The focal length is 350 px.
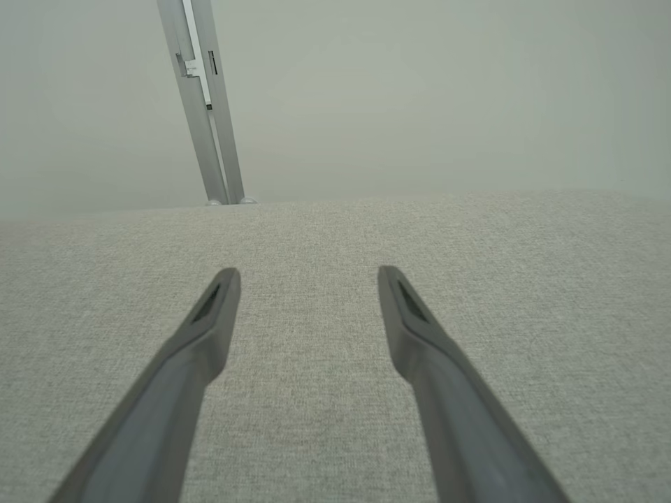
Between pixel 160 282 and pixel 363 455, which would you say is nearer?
pixel 363 455

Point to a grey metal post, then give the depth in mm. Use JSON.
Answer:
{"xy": [205, 105], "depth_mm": 574}

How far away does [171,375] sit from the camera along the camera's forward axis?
6.6 cm

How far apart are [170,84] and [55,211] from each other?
1.272 ft

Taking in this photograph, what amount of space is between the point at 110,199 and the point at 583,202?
760mm

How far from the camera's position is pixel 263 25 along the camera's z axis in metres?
0.513

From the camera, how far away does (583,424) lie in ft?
0.527

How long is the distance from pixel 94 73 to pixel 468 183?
68.7 centimetres

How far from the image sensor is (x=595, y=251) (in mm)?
276

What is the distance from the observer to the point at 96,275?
0.249 metres

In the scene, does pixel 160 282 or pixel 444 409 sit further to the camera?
pixel 160 282

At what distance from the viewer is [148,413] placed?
5.8cm

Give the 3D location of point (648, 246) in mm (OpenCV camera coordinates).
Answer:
(239, -3, 283)

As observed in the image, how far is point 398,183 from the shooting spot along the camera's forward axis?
2.173 feet

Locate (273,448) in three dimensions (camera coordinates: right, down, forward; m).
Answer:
(-0.027, 0.086, 0.147)

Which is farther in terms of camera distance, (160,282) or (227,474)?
(160,282)

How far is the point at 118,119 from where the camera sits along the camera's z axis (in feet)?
1.870

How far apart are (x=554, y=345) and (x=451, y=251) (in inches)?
3.80
